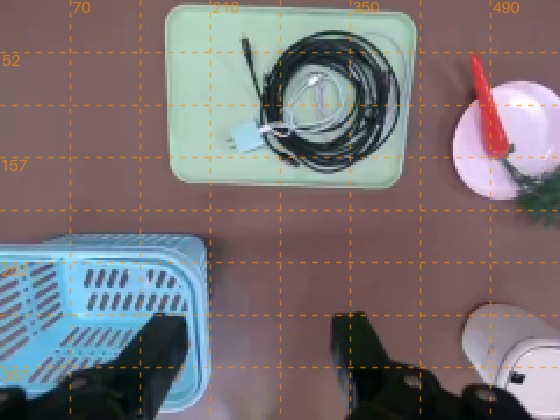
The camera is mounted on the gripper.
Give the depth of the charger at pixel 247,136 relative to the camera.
About 54.4 centimetres.

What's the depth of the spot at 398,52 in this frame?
About 51.4 centimetres.

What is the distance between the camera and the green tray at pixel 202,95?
About 53.0 centimetres.

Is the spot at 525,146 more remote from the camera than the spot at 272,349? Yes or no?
No.

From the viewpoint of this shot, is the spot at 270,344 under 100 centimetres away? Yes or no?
Yes.

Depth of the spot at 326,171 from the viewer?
About 55.1 centimetres.

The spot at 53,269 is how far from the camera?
About 57.2 centimetres.

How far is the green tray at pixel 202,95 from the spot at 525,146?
About 52.8 centimetres.

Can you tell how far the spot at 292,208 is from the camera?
About 57.4 centimetres.

